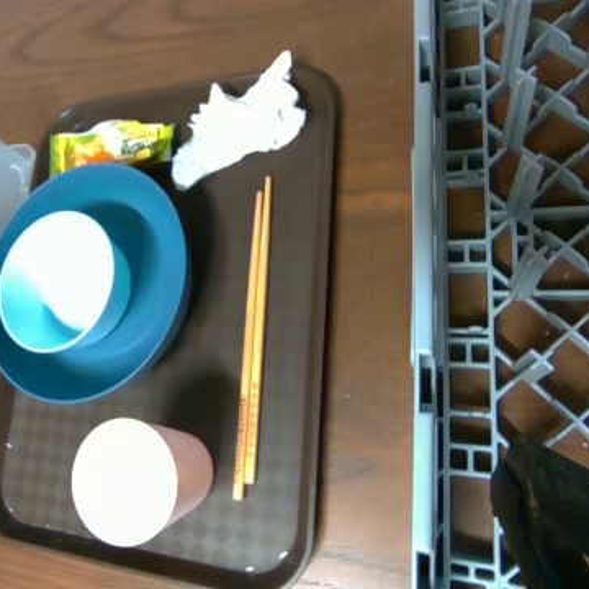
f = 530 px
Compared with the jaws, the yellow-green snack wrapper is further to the left in the image.
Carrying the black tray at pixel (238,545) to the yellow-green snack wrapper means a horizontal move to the left in the frame.
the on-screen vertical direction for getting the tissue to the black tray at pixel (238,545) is down
